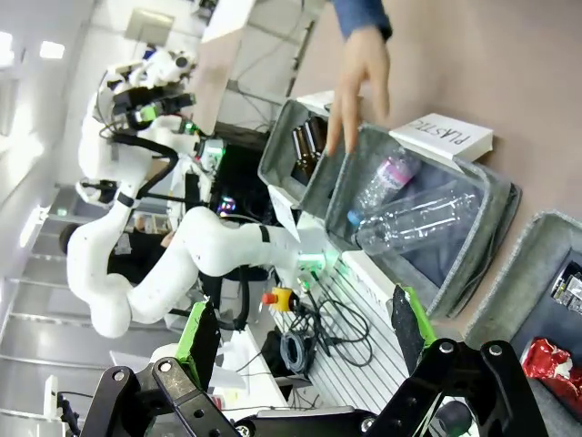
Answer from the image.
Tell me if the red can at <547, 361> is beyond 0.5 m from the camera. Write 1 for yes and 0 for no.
0
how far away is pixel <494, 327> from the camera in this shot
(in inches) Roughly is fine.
14 in.
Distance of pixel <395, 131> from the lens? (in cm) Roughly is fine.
47 cm.
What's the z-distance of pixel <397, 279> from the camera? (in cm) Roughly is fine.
53 cm.
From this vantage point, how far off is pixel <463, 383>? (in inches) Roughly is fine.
4 in.
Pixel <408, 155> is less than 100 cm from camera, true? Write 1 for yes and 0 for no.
1
